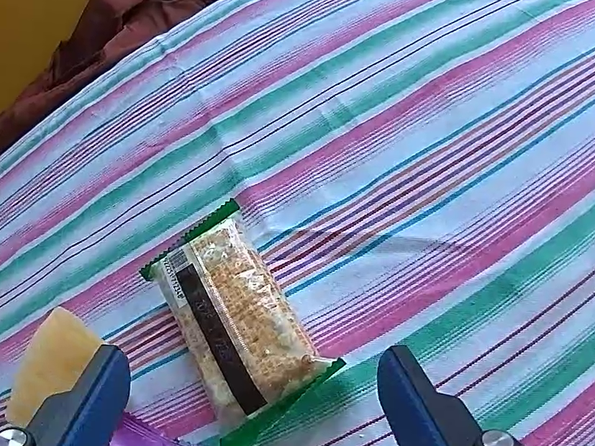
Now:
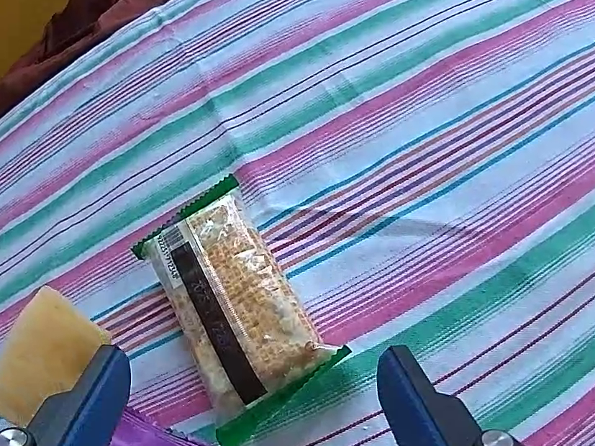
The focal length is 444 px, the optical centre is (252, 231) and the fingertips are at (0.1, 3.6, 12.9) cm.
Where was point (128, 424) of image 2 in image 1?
[137, 434]
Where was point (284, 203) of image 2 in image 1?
[282, 225]
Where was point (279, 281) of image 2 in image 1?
[277, 299]
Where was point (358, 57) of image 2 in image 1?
[353, 80]
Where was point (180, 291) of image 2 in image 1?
[185, 310]
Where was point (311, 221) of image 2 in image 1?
[308, 241]
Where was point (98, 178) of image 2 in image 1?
[107, 203]
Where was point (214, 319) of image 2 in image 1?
[216, 335]
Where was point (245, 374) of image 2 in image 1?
[246, 386]
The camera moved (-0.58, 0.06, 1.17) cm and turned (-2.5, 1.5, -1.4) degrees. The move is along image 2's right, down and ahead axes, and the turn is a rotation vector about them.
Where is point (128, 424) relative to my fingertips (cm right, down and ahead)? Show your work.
Same point in image 1: (137, 434)
Lens distortion: too large to triangulate
Depth by eye ≈ 16.1 cm
Right of the camera ≈ -5.0 cm
Down from the camera ≈ 7.7 cm
From the fingertips = (right, down, depth) − fingertips = (-5.0, 7.7, 16.1) − (0.1, 3.6, 12.9) = (-5.1, 4.1, 3.2) cm
Is that point where the fingertips would close? no
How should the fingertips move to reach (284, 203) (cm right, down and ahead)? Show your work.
Same point in image 1: (282, 225)
Lens distortion: small
With the camera's turn undone = (282, 225) rotated by (2.5, -1.5, 1.4) degrees = (271, 206)
Parallax in x = 271 − 284 = -13 px
Pixels from centre = 271 − 252 = 19 px
Depth = (focal length × move right − pixels from centre × move ahead) ÷ parallax = (444 × (-0.58) − 19 × 1.17) ÷ (-13) = (-257.52 − 22.23) ÷ (-13) = -279.75 ÷ (-13) = 21.5 cm
Right of the camera = (x − centre x) × depth ÷ focal length = (284 − 252) × 21.5 ÷ 444 = 1.5 cm
Down from the camera = (y − centre y) × depth ÷ focal length = (203 − 231) × 21.5 ÷ 444 = -1.4 cm
From the fingertips = (right, down, depth) − fingertips = (1.5, -1.4, 21.5) − (0.1, 3.6, 12.9) = (1.4, -5.0, 8.6) cm
Is that point where the fingertips would close? no
